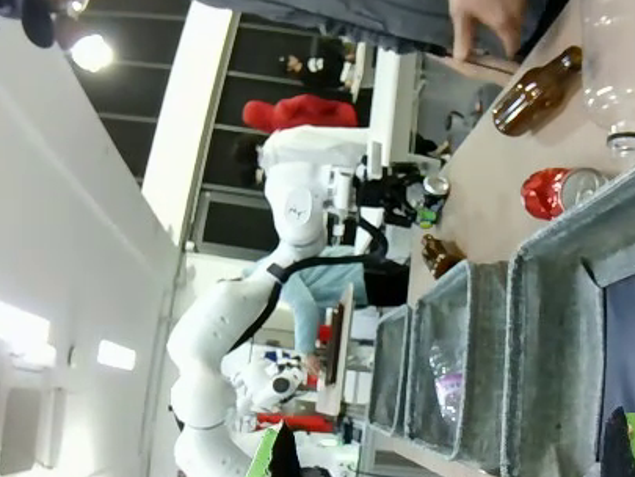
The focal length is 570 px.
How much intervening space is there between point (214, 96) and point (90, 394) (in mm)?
3301

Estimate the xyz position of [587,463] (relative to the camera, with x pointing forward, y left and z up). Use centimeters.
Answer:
(42.9, -23.2, -19.3)

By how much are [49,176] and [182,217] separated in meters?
2.666

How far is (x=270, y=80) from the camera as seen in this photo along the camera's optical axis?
5891 mm

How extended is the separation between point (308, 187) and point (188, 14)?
17.839 feet

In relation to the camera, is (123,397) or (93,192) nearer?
(93,192)

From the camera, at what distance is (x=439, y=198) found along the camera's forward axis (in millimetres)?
1075

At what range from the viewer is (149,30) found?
18.551ft

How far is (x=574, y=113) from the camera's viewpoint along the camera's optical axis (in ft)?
1.846

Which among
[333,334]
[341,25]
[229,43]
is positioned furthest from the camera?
[229,43]

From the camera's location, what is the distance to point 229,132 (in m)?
5.900

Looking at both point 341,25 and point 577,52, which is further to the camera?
point 341,25

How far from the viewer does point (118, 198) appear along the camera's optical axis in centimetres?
436.4

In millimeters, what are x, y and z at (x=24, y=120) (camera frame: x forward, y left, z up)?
(2692, 1533, 631)

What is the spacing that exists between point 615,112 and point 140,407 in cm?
564.3

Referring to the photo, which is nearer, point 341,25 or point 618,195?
point 618,195

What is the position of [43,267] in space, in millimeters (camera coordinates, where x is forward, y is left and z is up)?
(3103, 1613, -155)

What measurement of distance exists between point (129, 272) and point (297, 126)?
1.921 meters

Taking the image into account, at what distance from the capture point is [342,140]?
3798mm

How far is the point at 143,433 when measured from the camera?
5.383 m

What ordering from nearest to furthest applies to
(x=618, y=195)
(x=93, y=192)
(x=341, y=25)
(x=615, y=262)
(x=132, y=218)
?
(x=618, y=195) → (x=615, y=262) → (x=341, y=25) → (x=93, y=192) → (x=132, y=218)

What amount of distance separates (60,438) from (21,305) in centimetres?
109.0

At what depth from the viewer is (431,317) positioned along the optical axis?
0.841m
